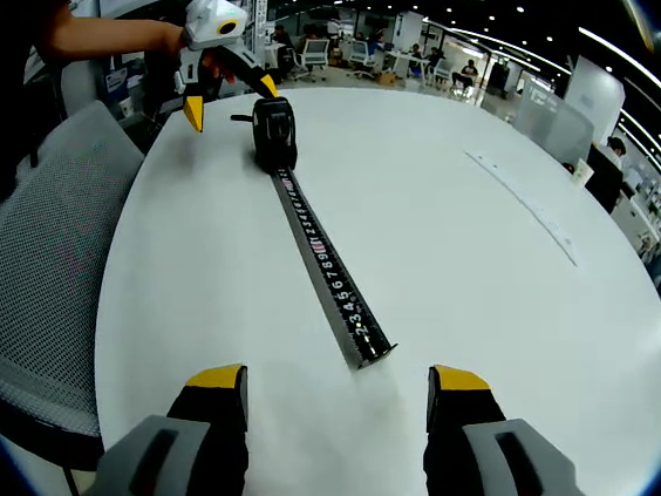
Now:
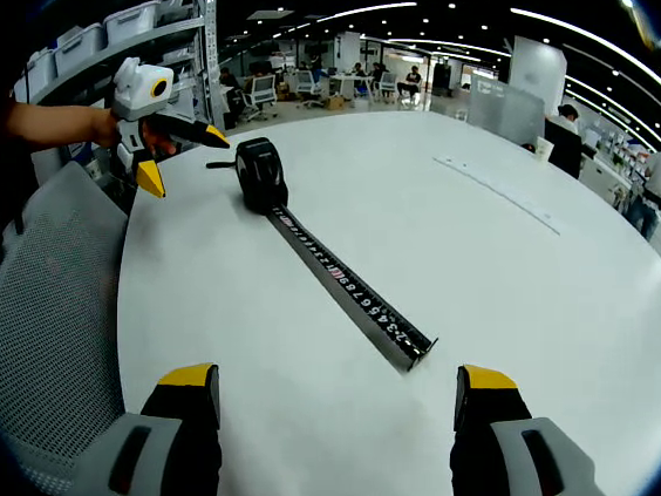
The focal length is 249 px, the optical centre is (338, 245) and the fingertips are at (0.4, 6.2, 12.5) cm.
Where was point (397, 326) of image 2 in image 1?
[361, 318]
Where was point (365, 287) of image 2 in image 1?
[341, 268]
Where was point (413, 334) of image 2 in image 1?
[374, 332]
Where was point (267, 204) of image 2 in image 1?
[274, 164]
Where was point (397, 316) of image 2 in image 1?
[365, 307]
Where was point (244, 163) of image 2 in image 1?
[257, 119]
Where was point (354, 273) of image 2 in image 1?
[335, 251]
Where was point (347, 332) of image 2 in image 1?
[312, 313]
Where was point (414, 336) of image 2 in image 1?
[375, 334]
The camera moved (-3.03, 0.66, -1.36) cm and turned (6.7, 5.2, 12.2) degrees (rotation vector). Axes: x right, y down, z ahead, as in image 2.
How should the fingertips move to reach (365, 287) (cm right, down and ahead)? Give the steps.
Match in image 1: (341, 268)
Lens distortion: small
Corrected for the turn = (341, 268) rotated by (-6.7, -5.2, -12.2) degrees = (326, 299)
Disparity in x = 326 − 365 = -39 px
Pixels from centre = 326 − 338 = -12 px
Depth = (focal length × move right − pixels from centre × move ahead) ÷ disparity = (249 × (-3.03) − (-12) × (-1.36)) ÷ (-39) = (-754.47 − 16.32) ÷ (-39) = -770.79 ÷ (-39) = 19.8 cm
Right of the camera = (x − centre x) × depth ÷ focal length = (365 − 338) × 19.8 ÷ 249 = 2.1 cm
Down from the camera = (y − centre y) × depth ÷ focal length = (287 − 245) × 19.8 ÷ 249 = 3.3 cm
Offset = (right, down, depth) − fingertips = (2.1, 3.3, 19.8) − (0.4, 6.2, 12.5) = (1.7, -2.9, 7.3) cm
Between the fingers? no
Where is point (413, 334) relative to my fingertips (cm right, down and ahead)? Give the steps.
Match in image 1: (374, 332)
Lens distortion: too large to triangulate
Depth ≈ 16.6 cm
Right of the camera ≈ 5.4 cm
Down from the camera ≈ 6.4 cm
Offset = (right, down, depth) − fingertips = (5.4, 6.4, 16.6) − (0.4, 6.2, 12.5) = (5.0, 0.2, 4.1) cm
Between the fingers? no
